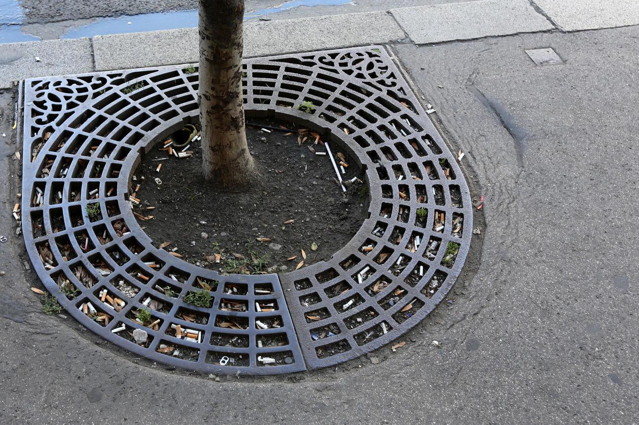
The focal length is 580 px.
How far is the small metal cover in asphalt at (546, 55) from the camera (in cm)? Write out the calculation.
Opposite edges: (525, 51), (563, 63)
Real size ≈ 30.5 cm
Size in the image = √((563 − 525)² + (63 − 51)²) = 40 px
Depth = focal length × real size ÷ size in the image = 580 × 30.5 ÷ 40 = 442.2 cm
